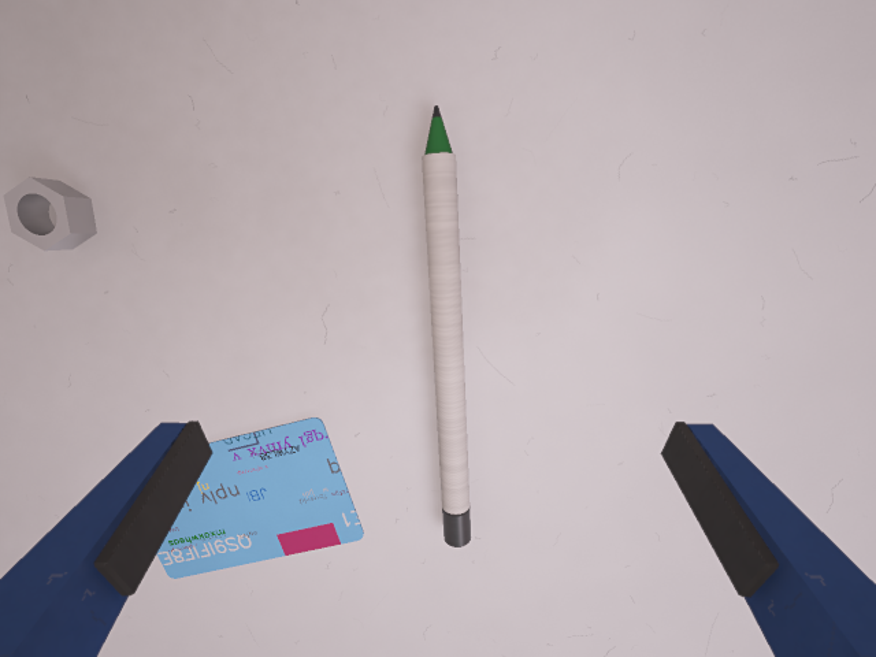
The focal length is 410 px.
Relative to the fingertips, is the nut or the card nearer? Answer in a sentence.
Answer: Between the card and the nut, the end-of-arm tool is nearest to the card.
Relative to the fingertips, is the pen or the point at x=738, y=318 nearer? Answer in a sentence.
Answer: Between the point at x=738, y=318 and the pen, the end-of-arm tool is nearest to the pen.
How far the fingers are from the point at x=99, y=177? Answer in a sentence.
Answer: Right now, the point at x=99, y=177 is 13.9 cm from the gripper tips.
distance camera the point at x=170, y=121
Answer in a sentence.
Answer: The z-distance from the camera to the point at x=170, y=121 is 12.9 cm.
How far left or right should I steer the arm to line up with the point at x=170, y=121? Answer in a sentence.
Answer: The off-center distance of the point at x=170, y=121 from the gripper centerline is 8.4 cm left.
